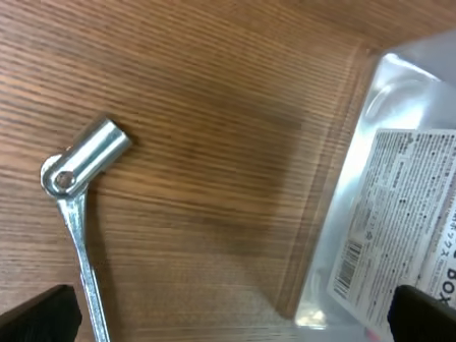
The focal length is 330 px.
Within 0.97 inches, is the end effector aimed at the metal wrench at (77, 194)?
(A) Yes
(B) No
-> B
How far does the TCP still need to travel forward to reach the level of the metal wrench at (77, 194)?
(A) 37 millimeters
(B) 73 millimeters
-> A
